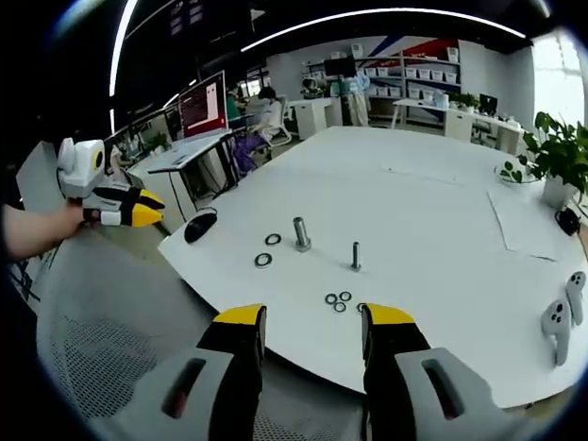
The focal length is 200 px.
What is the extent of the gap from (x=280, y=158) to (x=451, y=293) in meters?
0.776

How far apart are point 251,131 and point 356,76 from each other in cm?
311.3

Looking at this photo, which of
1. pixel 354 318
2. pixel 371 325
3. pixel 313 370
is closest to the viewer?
pixel 371 325

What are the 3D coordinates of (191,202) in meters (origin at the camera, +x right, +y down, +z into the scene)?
(-1.119, -0.191, 1.956)

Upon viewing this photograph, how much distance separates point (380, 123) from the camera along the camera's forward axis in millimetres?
4332

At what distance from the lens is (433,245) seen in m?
0.307

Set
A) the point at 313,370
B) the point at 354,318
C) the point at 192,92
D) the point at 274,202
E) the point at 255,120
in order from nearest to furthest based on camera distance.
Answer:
the point at 313,370
the point at 354,318
the point at 274,202
the point at 192,92
the point at 255,120

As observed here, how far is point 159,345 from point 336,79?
5008 mm

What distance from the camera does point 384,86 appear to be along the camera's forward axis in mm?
4200

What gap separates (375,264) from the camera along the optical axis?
1.022ft

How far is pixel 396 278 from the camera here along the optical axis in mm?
280

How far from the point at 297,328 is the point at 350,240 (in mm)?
194

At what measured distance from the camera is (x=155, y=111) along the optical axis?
3.743 m

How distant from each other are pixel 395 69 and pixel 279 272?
599.3cm

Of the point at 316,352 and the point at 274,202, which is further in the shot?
the point at 274,202

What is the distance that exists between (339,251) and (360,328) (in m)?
0.151

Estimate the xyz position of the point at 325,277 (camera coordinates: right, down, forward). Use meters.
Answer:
(0.051, 0.094, 0.317)

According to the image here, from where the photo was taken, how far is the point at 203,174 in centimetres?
244.8

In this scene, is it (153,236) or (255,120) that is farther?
(255,120)

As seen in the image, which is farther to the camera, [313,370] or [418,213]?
[418,213]

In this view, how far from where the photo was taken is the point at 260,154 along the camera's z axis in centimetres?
250.2

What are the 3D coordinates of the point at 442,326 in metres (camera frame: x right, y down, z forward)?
(0.204, 0.150, 0.192)

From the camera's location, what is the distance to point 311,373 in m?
0.198
